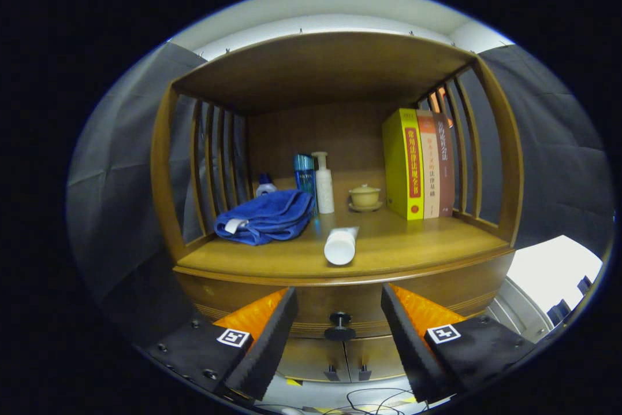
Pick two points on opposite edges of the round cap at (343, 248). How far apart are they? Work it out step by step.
Physical size ~ 3.9 cm
Opposite edges: (324, 248), (354, 248)
Apparent size = 354 - 324 = 30 px
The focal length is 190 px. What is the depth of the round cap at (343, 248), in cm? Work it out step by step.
Depth = focal length * physical size / apparent size = 190 * 3.9 / 30 = 24.7 cm
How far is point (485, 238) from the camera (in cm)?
26.2
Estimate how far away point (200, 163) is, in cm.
34.0
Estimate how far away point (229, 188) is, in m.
0.460
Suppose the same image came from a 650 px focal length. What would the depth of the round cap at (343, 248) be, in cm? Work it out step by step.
Depth = focal length * physical size / apparent size = 650 * 3.9 / 30 = 84.5 cm
